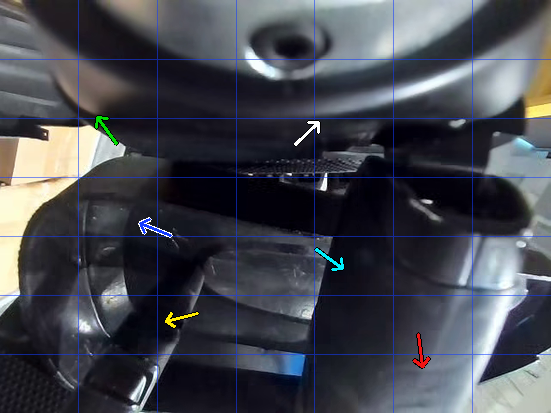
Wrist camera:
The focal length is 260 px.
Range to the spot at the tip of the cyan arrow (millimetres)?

Its depth is about 73 millimetres.

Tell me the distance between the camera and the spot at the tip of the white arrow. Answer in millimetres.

About 54 millimetres.

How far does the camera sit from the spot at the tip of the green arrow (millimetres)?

Depth: 59 millimetres.

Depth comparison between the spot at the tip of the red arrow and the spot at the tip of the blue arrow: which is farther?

That's the spot at the tip of the blue arrow.

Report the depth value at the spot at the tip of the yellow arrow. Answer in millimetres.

Close to 116 millimetres.

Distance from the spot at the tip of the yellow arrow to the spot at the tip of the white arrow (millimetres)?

approx 110 millimetres

